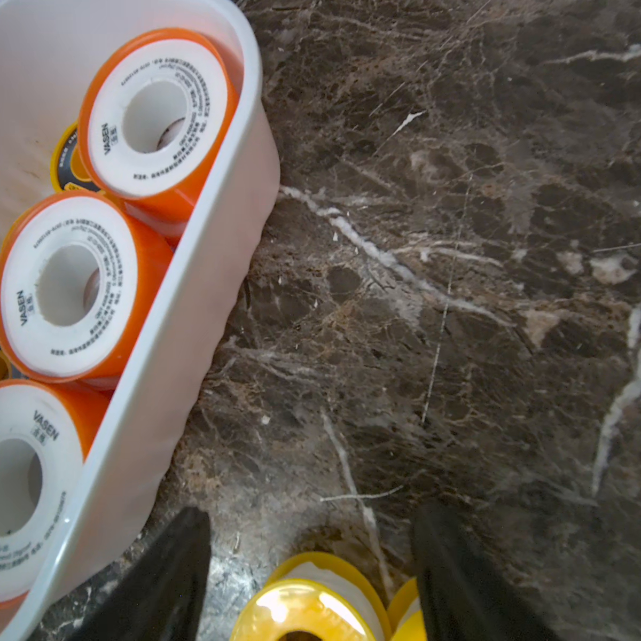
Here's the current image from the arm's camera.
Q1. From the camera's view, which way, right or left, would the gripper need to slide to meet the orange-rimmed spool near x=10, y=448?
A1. left

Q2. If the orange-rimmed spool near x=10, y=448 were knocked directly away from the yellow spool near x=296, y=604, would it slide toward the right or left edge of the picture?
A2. left

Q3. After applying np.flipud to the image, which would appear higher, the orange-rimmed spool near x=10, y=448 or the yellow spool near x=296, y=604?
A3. the yellow spool

